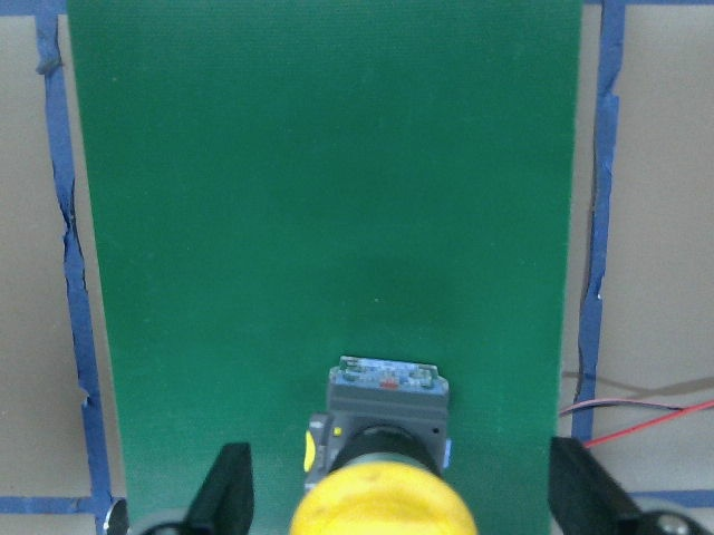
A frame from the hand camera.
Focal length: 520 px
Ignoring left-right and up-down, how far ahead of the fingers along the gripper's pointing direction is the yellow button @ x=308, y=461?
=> 0.9 centimeters
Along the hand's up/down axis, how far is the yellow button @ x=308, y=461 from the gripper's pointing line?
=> down by 0.7 centimeters
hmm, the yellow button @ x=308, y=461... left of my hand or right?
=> left
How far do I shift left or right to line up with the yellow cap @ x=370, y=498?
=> left by 0.9 centimeters
